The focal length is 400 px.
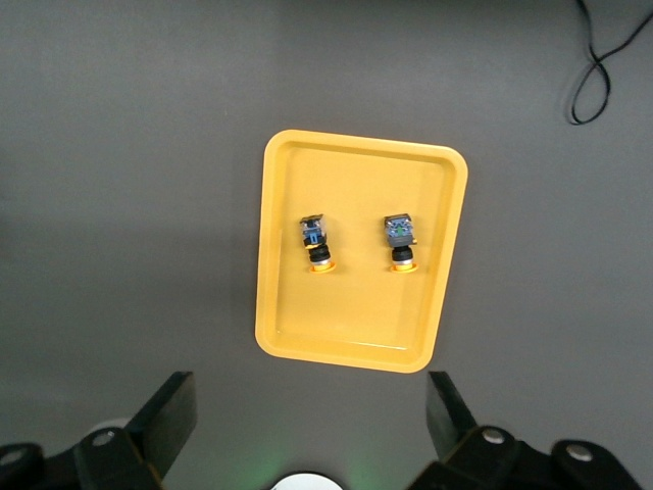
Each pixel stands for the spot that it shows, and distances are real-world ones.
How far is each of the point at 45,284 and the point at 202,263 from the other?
0.27 m

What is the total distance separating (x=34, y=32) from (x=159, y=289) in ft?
1.28

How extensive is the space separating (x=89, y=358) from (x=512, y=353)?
693 mm

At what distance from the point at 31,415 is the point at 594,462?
0.90m

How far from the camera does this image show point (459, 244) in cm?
56.3

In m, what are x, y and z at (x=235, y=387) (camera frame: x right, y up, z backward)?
(-0.157, -0.236, -0.659)

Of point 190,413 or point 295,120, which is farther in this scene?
point 295,120

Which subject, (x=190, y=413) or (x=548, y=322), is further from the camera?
(x=548, y=322)

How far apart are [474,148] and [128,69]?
48.0cm

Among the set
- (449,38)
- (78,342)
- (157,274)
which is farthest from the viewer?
(78,342)

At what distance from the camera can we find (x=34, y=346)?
2.186 ft

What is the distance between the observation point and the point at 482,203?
0.54 m

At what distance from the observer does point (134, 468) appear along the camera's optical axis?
0.287 ft

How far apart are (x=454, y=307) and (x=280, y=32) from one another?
17.81 inches

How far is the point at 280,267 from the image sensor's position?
1.939 feet

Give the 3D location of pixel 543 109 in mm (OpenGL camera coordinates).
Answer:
(276, 177, -505)

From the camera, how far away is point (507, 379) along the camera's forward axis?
61.6 centimetres

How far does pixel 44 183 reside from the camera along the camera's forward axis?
58.4 centimetres

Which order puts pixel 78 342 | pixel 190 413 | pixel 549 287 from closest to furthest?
pixel 190 413 → pixel 549 287 → pixel 78 342

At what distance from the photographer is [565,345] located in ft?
1.95

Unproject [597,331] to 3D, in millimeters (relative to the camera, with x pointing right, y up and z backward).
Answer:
(400, -126, -583)

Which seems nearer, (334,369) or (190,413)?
(190,413)

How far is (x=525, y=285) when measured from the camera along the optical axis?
1.876ft
